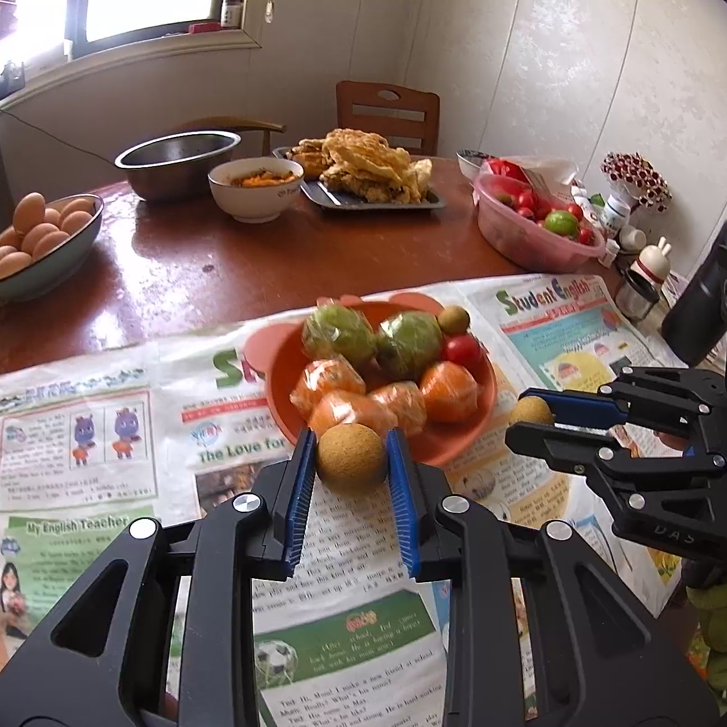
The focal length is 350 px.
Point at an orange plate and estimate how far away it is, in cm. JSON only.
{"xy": [484, 414], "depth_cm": 21.1}
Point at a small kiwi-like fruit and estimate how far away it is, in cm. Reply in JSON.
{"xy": [453, 319], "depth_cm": 24.0}
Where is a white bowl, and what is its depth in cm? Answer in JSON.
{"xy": [255, 188], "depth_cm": 32.0}
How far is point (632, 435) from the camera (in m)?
0.24
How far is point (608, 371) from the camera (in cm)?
29.5
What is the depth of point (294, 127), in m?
1.06
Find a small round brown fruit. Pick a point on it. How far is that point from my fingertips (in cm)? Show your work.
Where the fingertips would meet: at (349, 448), depth: about 13.1 cm
Small round brown fruit: at (351, 457), depth: about 10.8 cm
Ahead = object depth - fingertip depth = 10.8 - 13.1 = -2.3 cm
Right of the fingertips: about 0.1 cm
Down from the fingertips: about -0.3 cm
Distance = sqrt(ahead^2 + right^2 + down^2) = sqrt((-2.3)^2 + 0.1^2 + (-0.3)^2) = 2.3 cm
